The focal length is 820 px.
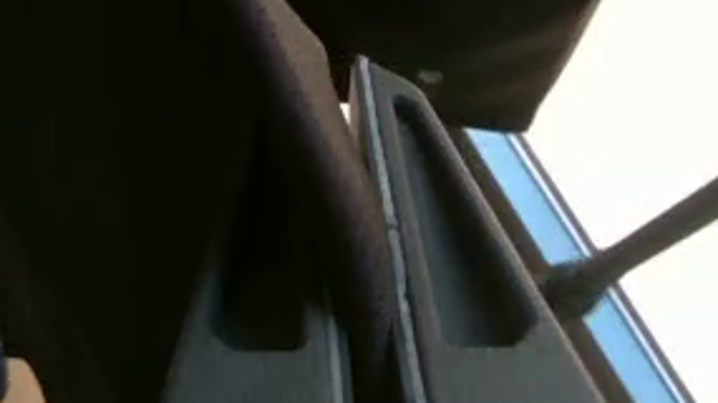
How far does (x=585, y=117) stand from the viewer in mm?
1519

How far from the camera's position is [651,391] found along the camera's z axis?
4.419 feet

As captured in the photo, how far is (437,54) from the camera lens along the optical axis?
2.145 ft

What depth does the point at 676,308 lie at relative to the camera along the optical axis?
56.09 inches

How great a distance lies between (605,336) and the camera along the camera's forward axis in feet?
4.469

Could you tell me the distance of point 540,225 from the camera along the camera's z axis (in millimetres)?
1460

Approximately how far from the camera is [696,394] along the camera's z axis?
4.600ft

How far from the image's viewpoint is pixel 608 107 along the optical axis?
1494mm
